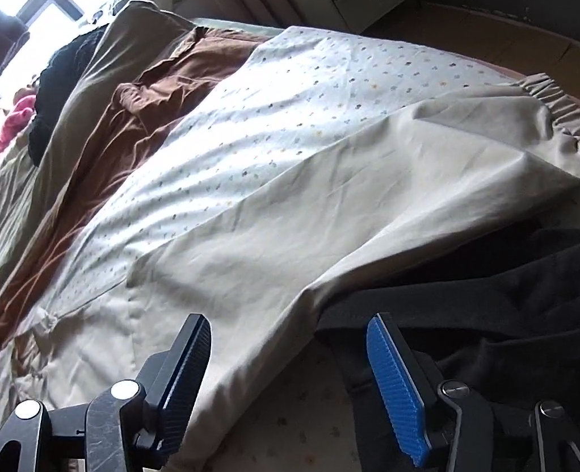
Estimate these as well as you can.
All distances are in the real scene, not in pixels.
Q1. I want to know how far the spot at pixel (117, 9) is from the spot at pixel (400, 34). A rough figure will do.
A1. My estimate is 109 centimeters.

Q2. How far from the camera would you say the spot at pixel (400, 34) is? A rough figure will do.
A2. 109 centimeters from the camera.

Q3. Is it the spot at pixel (117, 9) or the spot at pixel (352, 132) that's closer to the camera?
A3. The spot at pixel (352, 132).

Q4. Say the depth of the spot at pixel (117, 248). A rough figure will do.
A4. Around 48 centimeters.

Q5. In this photo, does the spot at pixel (333, 150) lie less than 10 centimeters from the point the shot was taken from?
A5. no

Q6. What is the distance between the camera and the spot at pixel (505, 357)? A rough figure will do.
A6. Maybe 13 centimeters.

Q7. Tell me the distance from the camera to the spot at pixel (49, 48). A rough figure will do.
A7. 148 centimeters or so.

Q8. Distance between the spot at pixel (117, 248) and the spot at pixel (352, 132) please
A rough figure will do.
A8. It comes to 37 centimeters.

